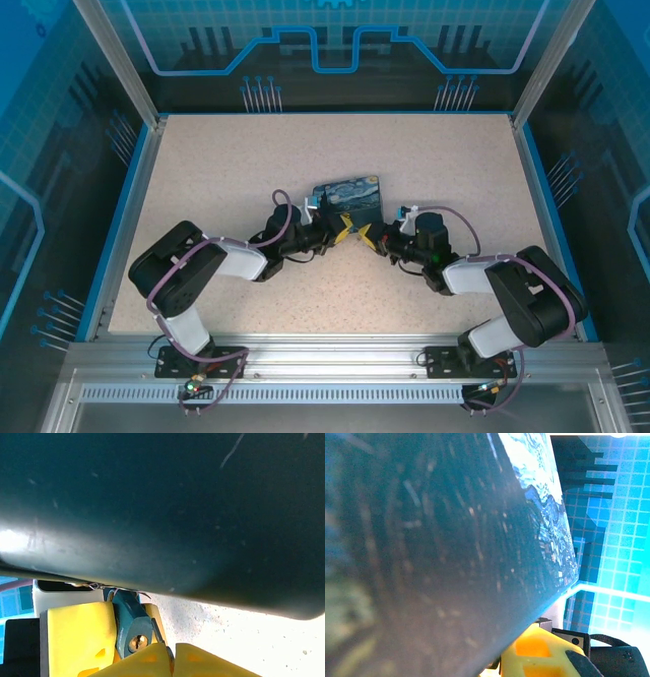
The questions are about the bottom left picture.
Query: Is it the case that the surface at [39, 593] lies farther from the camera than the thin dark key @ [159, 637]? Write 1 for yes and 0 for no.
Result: 1
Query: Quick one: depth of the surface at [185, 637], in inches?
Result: approximately 14.9 inches
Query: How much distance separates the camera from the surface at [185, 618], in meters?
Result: approximately 0.368 meters
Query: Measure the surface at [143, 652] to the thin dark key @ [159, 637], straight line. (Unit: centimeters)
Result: approximately 5.1 centimeters
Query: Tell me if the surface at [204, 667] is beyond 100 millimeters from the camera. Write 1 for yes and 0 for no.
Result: 0
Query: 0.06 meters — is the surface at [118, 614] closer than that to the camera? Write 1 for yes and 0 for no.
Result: 0
